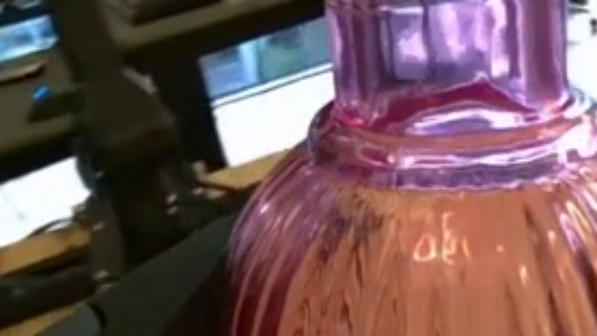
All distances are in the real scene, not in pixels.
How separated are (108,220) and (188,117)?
16.05 inches

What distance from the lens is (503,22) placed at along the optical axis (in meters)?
0.06

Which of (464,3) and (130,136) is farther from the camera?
(130,136)

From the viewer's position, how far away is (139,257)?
0.68 m

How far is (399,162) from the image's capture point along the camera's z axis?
6.6cm

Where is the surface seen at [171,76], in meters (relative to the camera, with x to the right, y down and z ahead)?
(-0.184, -0.137, 1.058)

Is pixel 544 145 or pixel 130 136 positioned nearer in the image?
pixel 544 145

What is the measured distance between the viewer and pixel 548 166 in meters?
0.06

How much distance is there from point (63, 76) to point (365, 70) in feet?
3.84

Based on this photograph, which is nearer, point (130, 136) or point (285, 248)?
point (285, 248)

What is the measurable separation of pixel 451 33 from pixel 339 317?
0.03 meters

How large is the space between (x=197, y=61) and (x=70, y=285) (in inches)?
18.75

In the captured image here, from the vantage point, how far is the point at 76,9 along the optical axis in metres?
0.61

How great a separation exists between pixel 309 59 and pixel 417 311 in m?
3.73

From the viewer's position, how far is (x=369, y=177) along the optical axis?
67mm

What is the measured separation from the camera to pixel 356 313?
6.4 centimetres

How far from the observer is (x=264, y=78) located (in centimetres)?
373.6

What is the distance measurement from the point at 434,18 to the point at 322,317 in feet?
0.10

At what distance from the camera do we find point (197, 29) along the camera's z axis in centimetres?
105.5

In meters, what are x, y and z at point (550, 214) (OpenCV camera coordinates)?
(0.023, 0.004, 0.062)

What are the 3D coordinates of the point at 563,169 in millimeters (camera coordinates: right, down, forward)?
(25, 0, 64)
